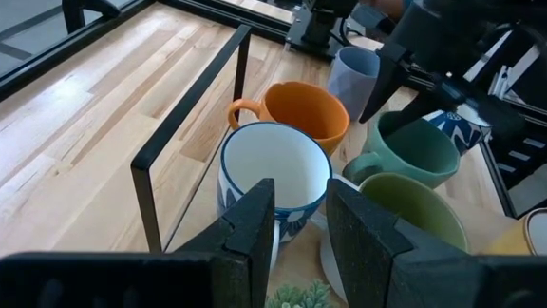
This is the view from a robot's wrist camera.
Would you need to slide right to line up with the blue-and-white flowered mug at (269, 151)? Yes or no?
no

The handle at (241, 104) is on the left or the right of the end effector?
left

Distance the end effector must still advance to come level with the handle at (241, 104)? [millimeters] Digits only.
203

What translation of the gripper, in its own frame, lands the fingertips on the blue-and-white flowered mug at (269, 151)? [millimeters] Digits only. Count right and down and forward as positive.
-16, 38, 133

